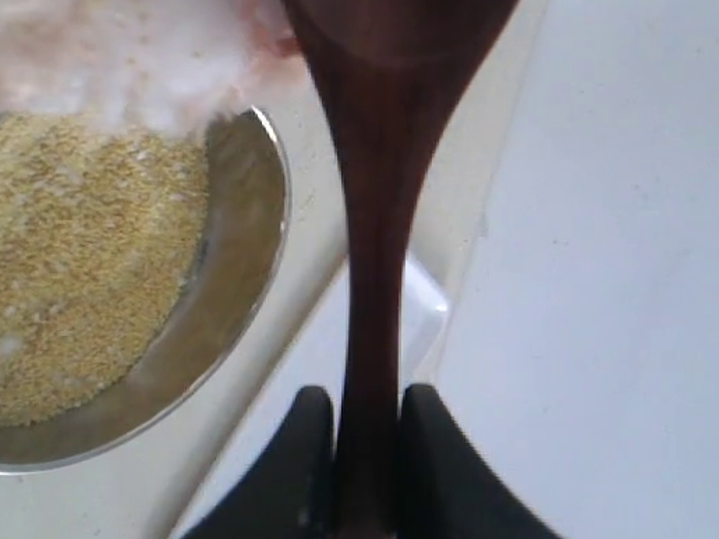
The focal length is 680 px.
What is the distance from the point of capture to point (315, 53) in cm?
9.7

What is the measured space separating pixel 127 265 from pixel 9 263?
4.2 centimetres

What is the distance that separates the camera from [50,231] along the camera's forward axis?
21.8 centimetres

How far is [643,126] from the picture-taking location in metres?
0.474

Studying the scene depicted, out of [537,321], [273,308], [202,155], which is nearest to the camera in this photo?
[202,155]

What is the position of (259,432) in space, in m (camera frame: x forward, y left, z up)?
(0.443, 0.064, -0.104)

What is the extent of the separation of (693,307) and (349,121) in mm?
456

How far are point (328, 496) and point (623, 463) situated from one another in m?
0.515

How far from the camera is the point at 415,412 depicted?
105 mm

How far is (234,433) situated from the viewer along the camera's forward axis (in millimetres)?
414

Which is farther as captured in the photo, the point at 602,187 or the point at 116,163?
the point at 602,187

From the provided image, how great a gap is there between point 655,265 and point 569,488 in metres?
0.218

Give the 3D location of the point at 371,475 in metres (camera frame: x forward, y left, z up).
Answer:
(0.103, -0.002, -0.031)

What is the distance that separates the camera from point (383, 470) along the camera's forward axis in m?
0.104

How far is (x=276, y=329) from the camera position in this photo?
0.410 metres

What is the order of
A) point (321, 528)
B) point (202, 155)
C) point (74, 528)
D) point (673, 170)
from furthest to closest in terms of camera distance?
point (673, 170) > point (74, 528) > point (202, 155) > point (321, 528)

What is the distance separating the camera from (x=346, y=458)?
0.104 meters

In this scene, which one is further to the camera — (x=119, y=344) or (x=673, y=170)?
(x=673, y=170)

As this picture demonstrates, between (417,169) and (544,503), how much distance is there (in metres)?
0.584

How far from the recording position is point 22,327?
22.0cm

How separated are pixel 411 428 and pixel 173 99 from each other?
0.068 meters

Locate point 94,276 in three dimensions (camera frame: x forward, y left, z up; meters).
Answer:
(0.237, 0.090, -0.002)
